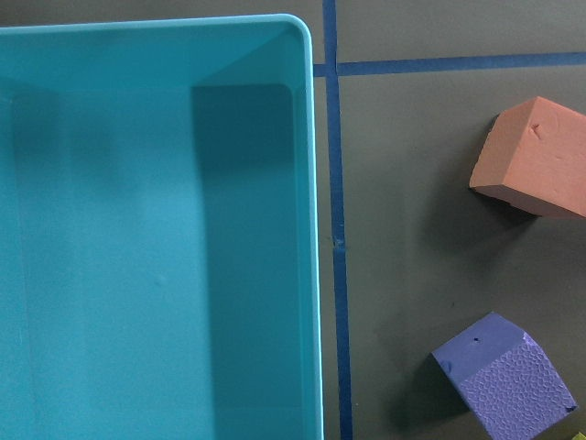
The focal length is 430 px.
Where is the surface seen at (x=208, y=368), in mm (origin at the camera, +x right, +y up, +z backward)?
(-70, -120, -350)

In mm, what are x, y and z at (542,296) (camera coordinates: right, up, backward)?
(201, -60, -343)

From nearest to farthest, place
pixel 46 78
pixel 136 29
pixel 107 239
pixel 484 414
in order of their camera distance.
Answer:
pixel 136 29 → pixel 484 414 → pixel 46 78 → pixel 107 239

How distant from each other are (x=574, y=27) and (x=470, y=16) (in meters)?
0.082

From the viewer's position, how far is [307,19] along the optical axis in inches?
13.12

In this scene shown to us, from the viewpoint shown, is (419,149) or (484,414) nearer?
(484,414)

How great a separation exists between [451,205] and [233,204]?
0.175 meters

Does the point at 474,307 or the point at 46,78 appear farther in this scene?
the point at 474,307

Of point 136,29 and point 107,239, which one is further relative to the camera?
point 107,239

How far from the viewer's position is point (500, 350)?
296mm

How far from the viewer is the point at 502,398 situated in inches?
11.45

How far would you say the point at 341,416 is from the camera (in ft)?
1.156

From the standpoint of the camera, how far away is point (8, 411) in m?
0.333

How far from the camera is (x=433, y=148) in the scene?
1.107 feet

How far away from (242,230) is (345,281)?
0.306 feet

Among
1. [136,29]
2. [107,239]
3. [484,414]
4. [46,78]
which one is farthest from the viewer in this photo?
[107,239]

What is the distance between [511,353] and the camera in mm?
289

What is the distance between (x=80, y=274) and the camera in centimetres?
34.6

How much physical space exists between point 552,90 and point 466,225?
0.410 feet

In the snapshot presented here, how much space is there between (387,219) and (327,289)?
0.074 m

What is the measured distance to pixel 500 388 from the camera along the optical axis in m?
0.290

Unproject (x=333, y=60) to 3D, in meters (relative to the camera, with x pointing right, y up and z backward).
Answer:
(0.032, 0.128, -0.335)

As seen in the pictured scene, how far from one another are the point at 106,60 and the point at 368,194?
21.2 cm
